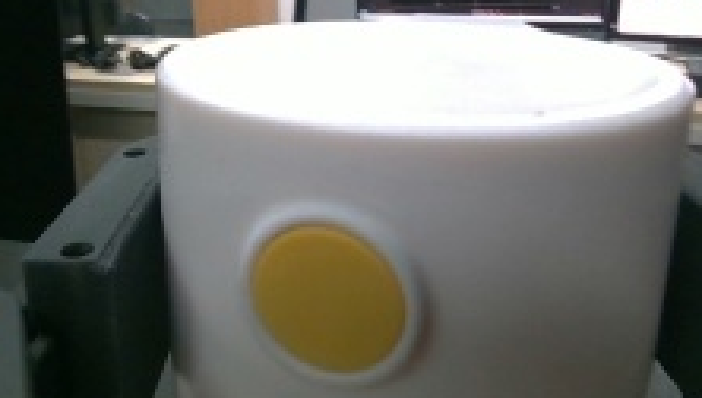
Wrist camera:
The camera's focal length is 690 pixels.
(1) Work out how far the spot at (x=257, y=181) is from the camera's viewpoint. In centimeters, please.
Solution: 6.2 centimeters
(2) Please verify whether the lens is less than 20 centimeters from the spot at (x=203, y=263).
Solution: yes
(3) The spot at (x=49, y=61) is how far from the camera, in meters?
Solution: 1.340 meters
